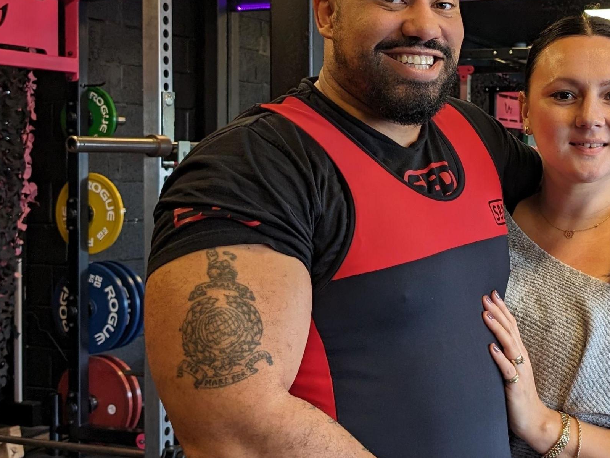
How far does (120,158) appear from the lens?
5.82 meters

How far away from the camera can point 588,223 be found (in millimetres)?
1518

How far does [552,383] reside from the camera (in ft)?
4.60

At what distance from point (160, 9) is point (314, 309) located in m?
2.34

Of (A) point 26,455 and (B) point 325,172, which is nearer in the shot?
(B) point 325,172

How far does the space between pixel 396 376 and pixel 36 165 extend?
15.1 feet

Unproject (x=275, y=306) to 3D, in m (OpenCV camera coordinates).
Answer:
(-0.03, 0.08, 1.09)

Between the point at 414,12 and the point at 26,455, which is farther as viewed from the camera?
the point at 26,455

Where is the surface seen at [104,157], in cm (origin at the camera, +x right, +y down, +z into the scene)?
(-108, -39, 571)

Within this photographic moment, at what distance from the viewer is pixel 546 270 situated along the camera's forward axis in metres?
1.45

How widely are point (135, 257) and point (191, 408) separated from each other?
4951 millimetres

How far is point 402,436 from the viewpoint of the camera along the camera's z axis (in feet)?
3.93

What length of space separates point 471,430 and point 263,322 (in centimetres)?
35

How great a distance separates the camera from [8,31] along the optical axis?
4.54 meters

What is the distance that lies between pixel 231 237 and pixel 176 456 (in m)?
2.35

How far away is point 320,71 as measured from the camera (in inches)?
72.0

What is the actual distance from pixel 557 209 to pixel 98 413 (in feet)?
12.8

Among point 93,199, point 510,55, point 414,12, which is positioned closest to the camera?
point 414,12

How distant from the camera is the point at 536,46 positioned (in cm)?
152

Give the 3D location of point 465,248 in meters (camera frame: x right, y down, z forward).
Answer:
(0.21, 0.03, 1.31)

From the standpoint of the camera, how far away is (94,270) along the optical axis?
4.90 metres

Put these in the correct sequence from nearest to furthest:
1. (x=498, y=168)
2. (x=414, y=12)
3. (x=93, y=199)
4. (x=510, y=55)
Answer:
1. (x=414, y=12)
2. (x=498, y=168)
3. (x=93, y=199)
4. (x=510, y=55)
